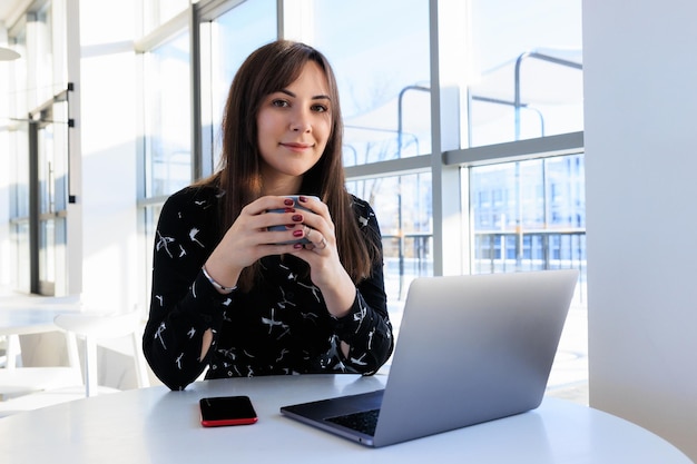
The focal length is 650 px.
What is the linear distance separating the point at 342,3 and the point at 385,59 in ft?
1.55

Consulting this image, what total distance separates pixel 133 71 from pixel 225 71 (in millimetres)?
1406

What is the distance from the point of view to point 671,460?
0.81 meters

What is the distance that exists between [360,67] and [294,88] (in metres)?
1.41

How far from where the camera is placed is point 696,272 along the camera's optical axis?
4.04 feet

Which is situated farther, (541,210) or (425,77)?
(425,77)

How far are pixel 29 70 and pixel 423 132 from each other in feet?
18.5

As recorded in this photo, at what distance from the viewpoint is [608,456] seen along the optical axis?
2.70 feet

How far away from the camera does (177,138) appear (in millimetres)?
4508

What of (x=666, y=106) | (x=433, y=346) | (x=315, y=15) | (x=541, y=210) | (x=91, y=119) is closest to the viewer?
(x=433, y=346)

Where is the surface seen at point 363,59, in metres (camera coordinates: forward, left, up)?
(2.70, -0.06, 0.72)

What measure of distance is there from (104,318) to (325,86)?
1.41 m

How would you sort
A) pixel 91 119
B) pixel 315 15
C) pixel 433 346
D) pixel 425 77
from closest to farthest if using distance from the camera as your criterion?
1. pixel 433 346
2. pixel 425 77
3. pixel 315 15
4. pixel 91 119

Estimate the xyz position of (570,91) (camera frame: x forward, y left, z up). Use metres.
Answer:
(1.88, -0.65, 0.41)

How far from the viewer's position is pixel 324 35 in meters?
3.00

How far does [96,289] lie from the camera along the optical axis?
15.9 feet

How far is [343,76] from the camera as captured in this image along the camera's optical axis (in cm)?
282

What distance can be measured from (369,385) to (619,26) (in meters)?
0.93

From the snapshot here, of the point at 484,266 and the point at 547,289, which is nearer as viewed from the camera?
the point at 547,289

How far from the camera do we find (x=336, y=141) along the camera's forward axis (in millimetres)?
1498

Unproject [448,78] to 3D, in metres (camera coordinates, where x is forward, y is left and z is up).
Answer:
(2.20, -0.34, 0.52)

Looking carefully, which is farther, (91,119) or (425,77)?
(91,119)

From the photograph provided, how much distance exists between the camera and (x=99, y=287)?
4.86 meters
